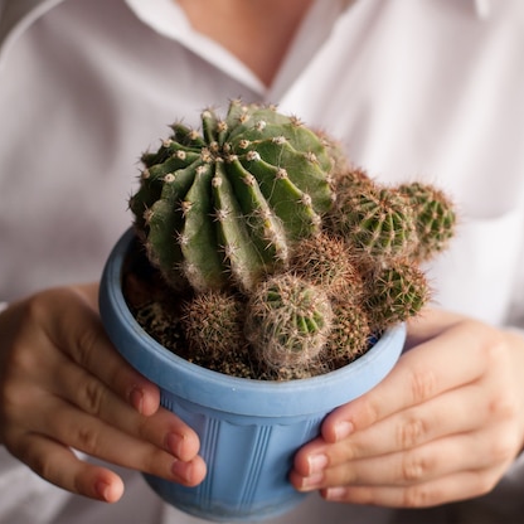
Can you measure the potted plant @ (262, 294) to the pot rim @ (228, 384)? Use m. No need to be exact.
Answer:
My estimate is 0.04 m.
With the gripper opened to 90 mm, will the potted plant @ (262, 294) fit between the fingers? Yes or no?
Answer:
No.
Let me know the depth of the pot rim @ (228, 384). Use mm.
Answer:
I'd say 456 mm.
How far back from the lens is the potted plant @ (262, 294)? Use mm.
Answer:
About 456 mm.
